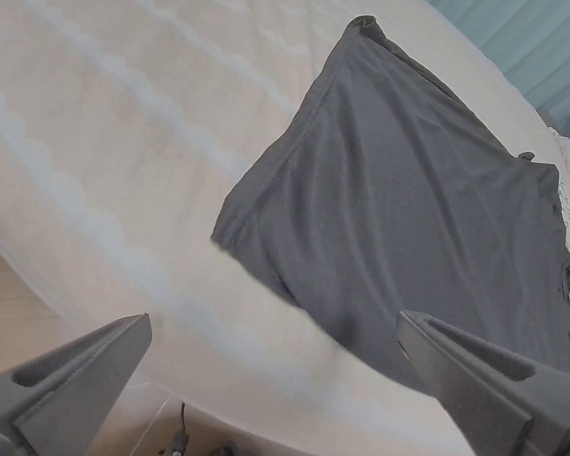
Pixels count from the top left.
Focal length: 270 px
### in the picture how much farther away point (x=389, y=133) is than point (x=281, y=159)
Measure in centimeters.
6.3 cm.

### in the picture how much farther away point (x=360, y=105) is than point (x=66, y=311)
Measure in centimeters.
11.6 cm.

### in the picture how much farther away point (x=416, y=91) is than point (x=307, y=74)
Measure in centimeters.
6.8 cm.

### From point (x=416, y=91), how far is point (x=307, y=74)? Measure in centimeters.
16.2 cm.

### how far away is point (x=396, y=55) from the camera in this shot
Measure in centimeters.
32.5 cm.

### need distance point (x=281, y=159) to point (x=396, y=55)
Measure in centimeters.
30.8 cm.

